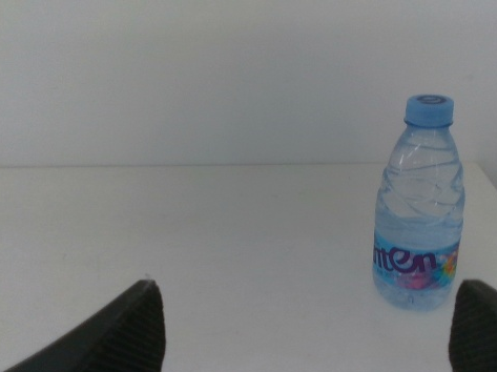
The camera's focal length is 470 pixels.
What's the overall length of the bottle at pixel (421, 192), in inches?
The maximum extent of the bottle at pixel (421, 192) is roughly 6.4 in.

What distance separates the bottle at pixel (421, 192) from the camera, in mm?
In camera coordinates, the bottle at pixel (421, 192) has a depth of 332 mm.

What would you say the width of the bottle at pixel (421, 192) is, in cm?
The real-world width of the bottle at pixel (421, 192) is close to 6.2 cm.

